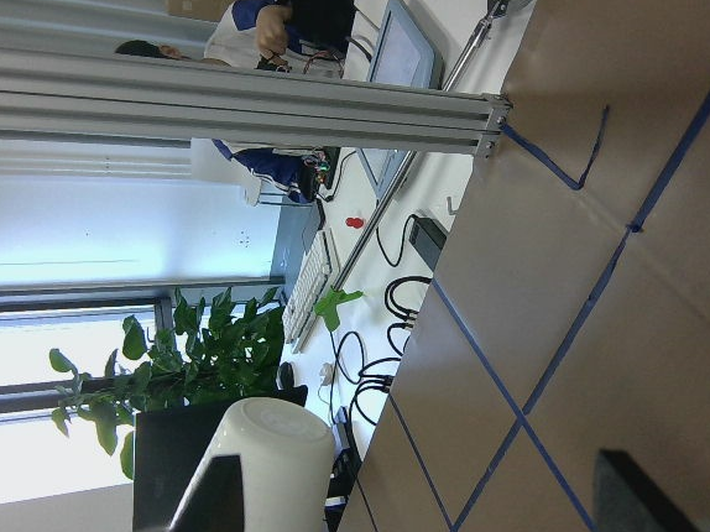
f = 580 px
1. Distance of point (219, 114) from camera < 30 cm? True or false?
False
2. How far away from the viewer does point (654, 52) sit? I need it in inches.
18.0 in
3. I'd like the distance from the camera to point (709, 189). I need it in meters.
0.418 m
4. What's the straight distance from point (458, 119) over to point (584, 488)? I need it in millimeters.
390 mm
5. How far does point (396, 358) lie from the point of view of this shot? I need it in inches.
38.1 in
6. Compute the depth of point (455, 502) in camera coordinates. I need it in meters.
0.761 m
